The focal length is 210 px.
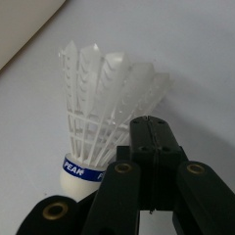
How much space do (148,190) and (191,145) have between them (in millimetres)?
52

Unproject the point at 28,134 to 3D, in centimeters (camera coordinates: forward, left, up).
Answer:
(16.6, 6.8, -1.3)

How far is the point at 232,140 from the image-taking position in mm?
109

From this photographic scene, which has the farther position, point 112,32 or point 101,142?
point 112,32

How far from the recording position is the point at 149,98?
12.5cm

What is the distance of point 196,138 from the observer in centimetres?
11.7

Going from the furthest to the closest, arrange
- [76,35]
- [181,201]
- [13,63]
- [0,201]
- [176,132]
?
[13,63] > [76,35] > [0,201] > [176,132] > [181,201]

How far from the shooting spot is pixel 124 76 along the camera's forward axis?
0.438 feet

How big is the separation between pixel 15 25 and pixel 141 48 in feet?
0.356

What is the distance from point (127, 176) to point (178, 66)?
0.095 m

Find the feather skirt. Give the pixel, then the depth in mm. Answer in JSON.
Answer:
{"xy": [109, 98], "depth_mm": 133}

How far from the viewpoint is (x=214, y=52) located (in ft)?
0.430

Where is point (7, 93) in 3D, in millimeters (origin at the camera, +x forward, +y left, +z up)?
(193, 98, 22)

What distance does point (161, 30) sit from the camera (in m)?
0.153

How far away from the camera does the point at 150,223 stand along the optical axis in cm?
10.0

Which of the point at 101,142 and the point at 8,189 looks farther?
the point at 8,189

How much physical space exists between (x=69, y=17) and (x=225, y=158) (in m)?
0.176

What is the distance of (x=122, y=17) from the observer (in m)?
0.172
